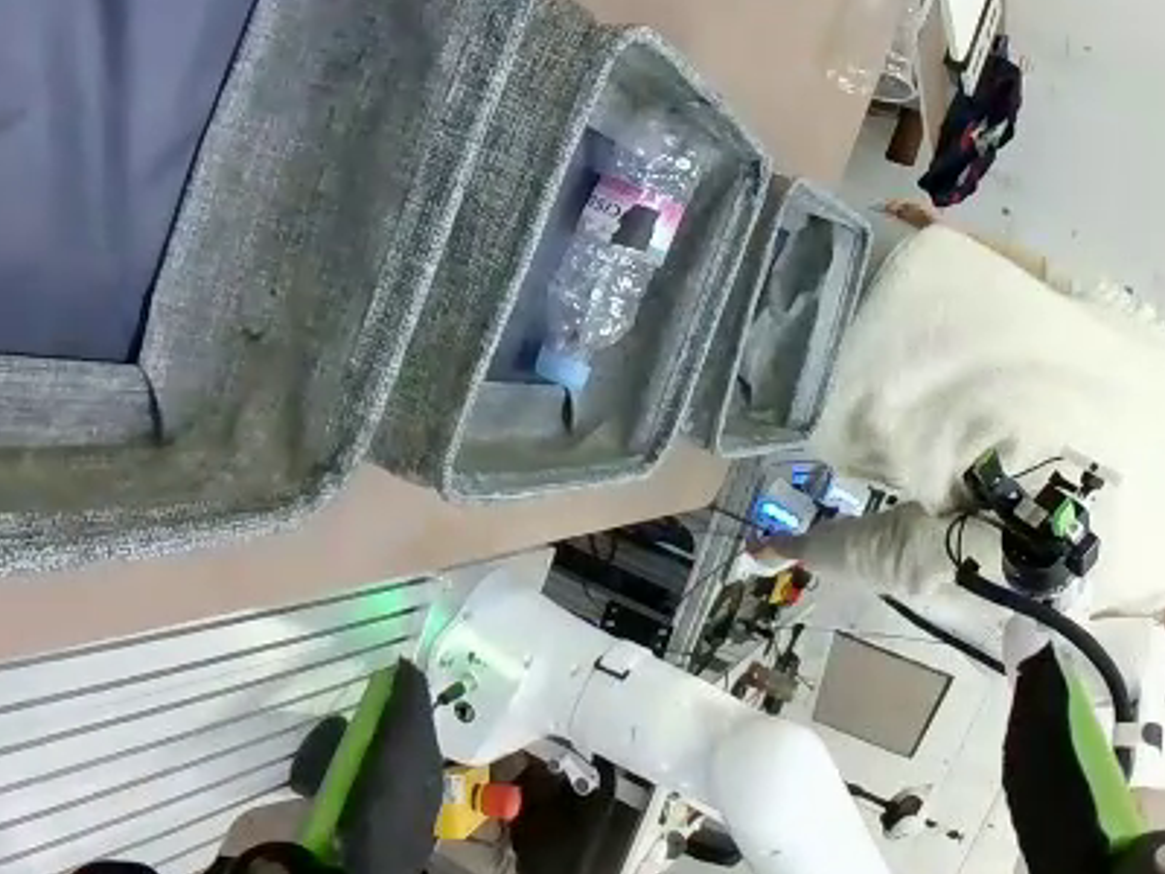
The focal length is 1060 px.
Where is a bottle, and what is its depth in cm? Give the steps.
Position in the image: (648, 176)
Edge pixels: (576, 234), (657, 267)
Span in the image = √((657 - 576)² + (267 - 234)²) = 87 px
True span ≈ 5.2 cm
Depth = focal length · true span / span in the image = 1060 · 5.2 / 87 = 63.4 cm
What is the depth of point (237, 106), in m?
0.338
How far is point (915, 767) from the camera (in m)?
3.399
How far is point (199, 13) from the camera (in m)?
0.307
